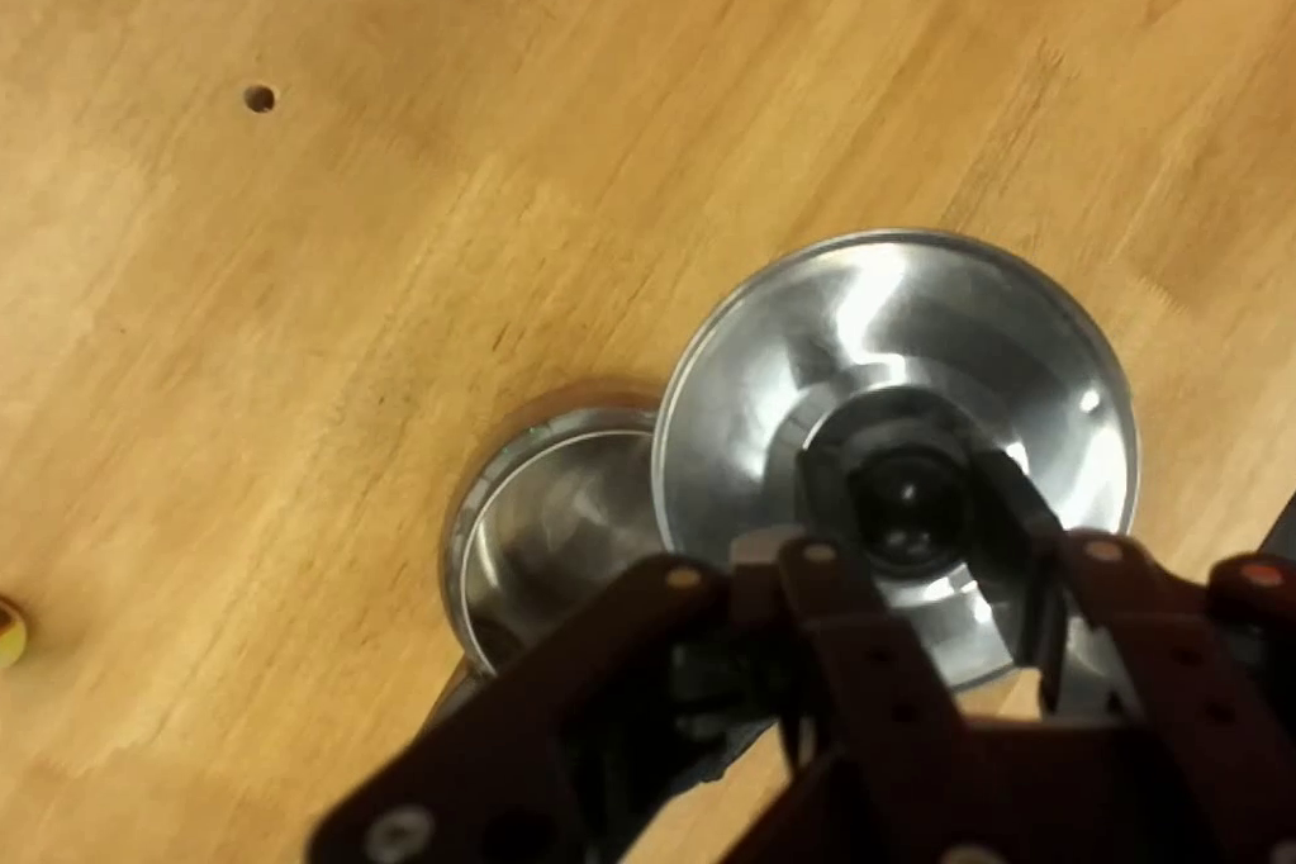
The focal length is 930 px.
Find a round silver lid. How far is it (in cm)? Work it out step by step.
Position in the image: (892, 308)
Opposite edges: (660, 408), (1121, 371)
Apparent size = sqrt((1121 - 660)^2 + (408 - 371)^2) = 462 px
True size: about 8.9 cm
Depth = focal length * true size / apparent size = 930 * 8.9 / 462 = 17.9 cm
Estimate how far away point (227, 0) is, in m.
0.31
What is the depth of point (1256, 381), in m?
0.41
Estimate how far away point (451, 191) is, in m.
0.33
